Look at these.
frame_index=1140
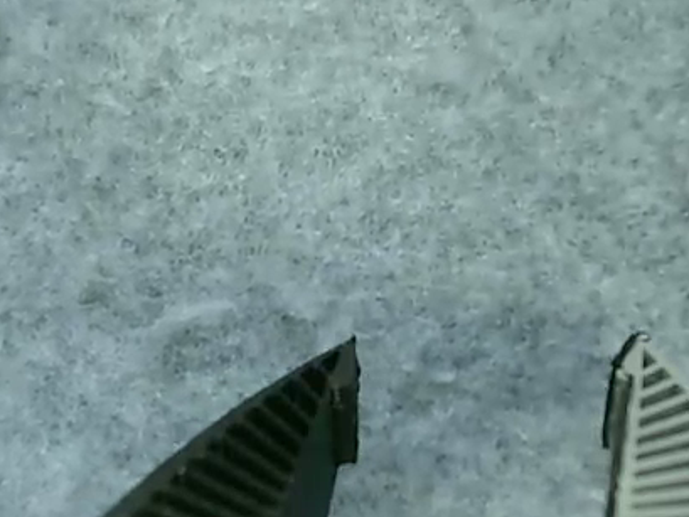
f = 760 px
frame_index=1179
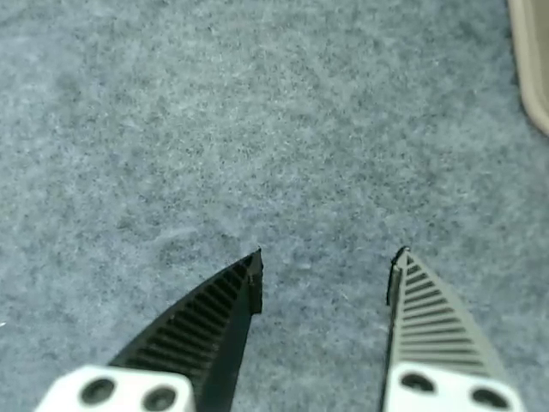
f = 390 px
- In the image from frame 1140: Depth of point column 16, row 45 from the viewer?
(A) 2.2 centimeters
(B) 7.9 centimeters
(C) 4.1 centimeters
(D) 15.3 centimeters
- (D)
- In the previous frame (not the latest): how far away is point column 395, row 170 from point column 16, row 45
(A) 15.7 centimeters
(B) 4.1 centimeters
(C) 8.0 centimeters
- (C)
